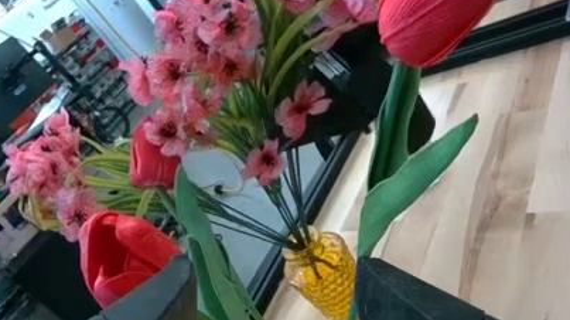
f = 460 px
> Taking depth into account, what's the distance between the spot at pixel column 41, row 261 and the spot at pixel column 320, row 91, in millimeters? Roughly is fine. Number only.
2436
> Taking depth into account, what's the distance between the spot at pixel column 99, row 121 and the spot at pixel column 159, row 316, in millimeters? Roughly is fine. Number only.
3769
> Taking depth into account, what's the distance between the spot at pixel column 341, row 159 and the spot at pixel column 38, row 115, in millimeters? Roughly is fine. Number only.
2763
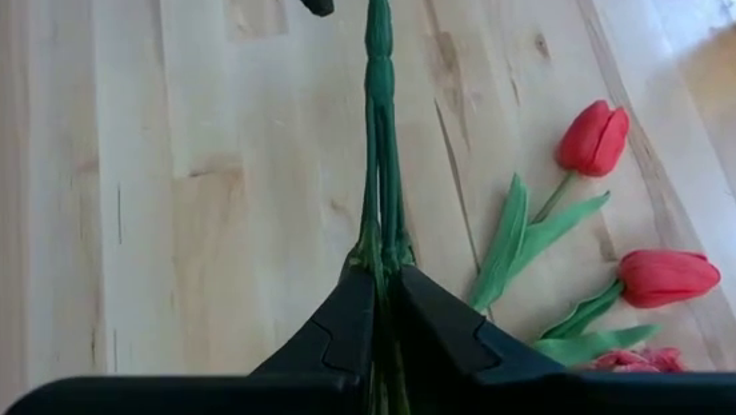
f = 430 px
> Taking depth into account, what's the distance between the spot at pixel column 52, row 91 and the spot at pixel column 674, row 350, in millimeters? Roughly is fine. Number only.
410
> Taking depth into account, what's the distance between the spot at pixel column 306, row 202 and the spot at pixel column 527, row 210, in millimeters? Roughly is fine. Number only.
135
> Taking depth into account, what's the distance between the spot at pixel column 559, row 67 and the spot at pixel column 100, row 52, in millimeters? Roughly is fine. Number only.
315
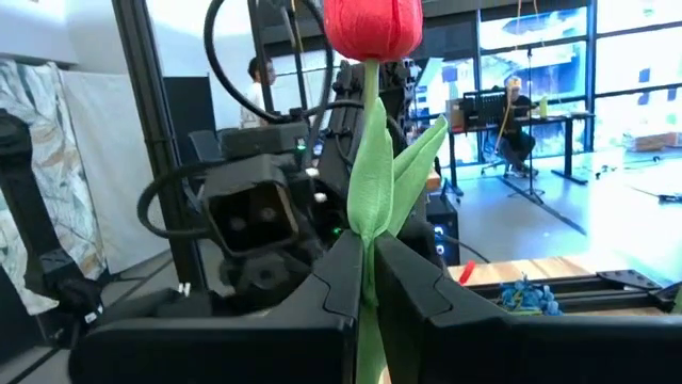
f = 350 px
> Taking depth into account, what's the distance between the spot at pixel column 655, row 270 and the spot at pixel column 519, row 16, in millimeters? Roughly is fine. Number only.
3277
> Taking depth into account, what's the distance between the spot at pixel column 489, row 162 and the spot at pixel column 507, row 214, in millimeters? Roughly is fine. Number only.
1366
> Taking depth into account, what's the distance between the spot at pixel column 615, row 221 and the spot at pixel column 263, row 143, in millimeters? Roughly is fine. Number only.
3415
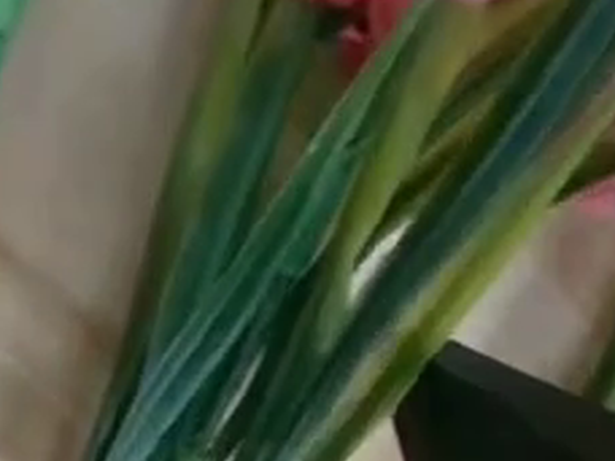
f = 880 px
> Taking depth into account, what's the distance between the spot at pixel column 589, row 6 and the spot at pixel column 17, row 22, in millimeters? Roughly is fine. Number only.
66
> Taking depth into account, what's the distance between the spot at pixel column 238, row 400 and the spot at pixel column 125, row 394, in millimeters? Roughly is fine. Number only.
20
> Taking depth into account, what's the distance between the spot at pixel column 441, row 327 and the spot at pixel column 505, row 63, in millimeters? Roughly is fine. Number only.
29
